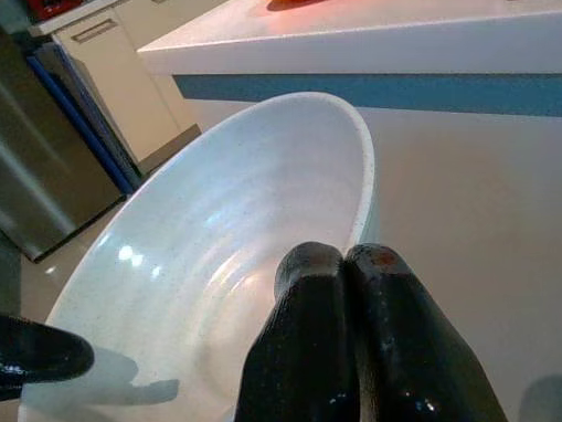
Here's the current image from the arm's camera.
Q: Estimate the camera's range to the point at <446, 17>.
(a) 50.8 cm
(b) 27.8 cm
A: (b) 27.8 cm
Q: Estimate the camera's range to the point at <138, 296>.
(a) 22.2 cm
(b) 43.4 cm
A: (a) 22.2 cm
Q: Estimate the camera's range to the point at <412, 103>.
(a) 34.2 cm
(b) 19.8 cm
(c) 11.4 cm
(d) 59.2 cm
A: (a) 34.2 cm
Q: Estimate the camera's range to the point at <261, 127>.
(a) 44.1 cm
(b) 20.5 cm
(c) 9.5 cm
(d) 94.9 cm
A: (b) 20.5 cm
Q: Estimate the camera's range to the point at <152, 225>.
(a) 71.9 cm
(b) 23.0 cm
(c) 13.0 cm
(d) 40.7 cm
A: (b) 23.0 cm
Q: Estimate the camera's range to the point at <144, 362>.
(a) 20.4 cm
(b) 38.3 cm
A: (a) 20.4 cm
